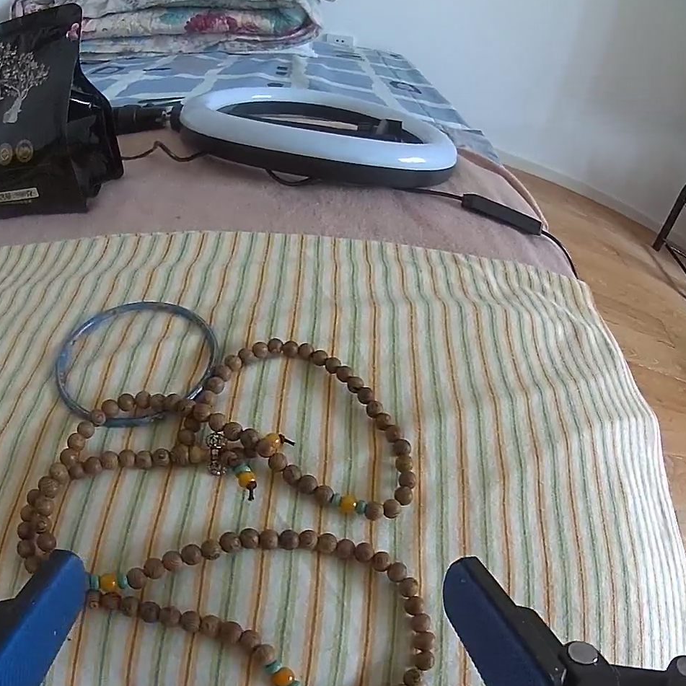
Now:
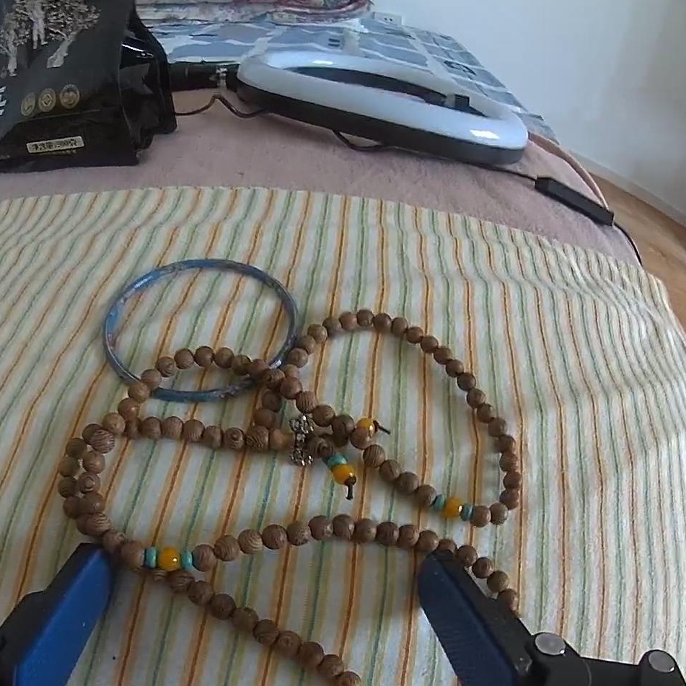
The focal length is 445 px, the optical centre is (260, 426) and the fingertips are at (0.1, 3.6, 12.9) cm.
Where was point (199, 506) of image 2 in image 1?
[133, 518]
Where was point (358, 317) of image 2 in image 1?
[269, 346]
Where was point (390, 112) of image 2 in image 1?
[317, 148]
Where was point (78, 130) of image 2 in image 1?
[32, 181]
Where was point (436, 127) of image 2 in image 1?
[361, 158]
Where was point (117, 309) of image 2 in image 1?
[67, 351]
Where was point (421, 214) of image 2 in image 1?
[339, 244]
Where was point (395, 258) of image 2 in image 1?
[310, 289]
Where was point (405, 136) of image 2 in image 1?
[331, 169]
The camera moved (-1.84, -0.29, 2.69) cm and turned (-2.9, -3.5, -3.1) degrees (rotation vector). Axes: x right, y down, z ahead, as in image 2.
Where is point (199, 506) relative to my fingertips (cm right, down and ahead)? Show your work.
Match in image 1: (133, 518)
Lens distortion: too large to triangulate
Depth by eye ≈ 12.4 cm
Right of the camera = (x - centre x) * depth / focal length = (199 - 260) * 12.4 / 445 = -1.7 cm
Down from the camera = (y - centre y) * depth / focal length = (506 - 426) * 12.4 / 445 = 2.2 cm
From the fingertips = (right, down, depth) - fingertips = (-1.7, 2.2, 12.4) - (0.1, 3.6, 12.9) = (-1.8, -1.4, -0.5) cm
Between the fingers? maybe
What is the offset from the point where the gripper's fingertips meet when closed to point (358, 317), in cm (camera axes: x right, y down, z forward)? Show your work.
Match in image 1: (269, 346)
Lens distortion: too large to triangulate
Depth by eye ≈ 15.6 cm
Right of the camera ≈ 3.6 cm
Down from the camera ≈ -4.0 cm
From the fingertips = (right, down, depth) - fingertips = (3.6, -4.0, 15.6) - (0.1, 3.6, 12.9) = (3.5, -7.6, 2.7) cm
Between the fingers? no
